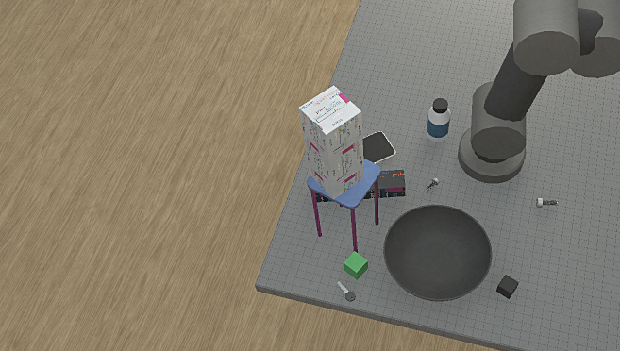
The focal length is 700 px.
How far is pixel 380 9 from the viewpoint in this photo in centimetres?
169.4

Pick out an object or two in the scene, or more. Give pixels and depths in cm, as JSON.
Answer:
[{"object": "bowl", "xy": [437, 252], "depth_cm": 131.9}, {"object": "block", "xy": [356, 265], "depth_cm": 128.8}, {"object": "cube", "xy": [507, 286], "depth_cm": 124.4}, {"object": "box", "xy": [333, 141], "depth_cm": 105.8}]

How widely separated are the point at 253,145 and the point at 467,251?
122.5 cm

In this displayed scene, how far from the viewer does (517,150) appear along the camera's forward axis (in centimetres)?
130.7

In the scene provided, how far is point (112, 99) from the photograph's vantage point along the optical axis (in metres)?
2.575

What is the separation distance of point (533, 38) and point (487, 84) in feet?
0.852

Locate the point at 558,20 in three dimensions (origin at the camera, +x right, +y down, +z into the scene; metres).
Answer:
(0.379, -0.237, 1.061)

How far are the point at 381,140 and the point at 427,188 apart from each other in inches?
6.02

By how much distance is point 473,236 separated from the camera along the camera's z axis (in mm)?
1306

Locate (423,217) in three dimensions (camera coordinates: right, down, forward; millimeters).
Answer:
(217, 80, 1335)

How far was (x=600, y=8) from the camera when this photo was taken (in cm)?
116.8

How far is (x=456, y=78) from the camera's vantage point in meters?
1.555

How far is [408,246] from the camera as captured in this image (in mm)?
1326

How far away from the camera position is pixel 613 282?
1257 millimetres

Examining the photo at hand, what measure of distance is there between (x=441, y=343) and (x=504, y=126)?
0.900 m
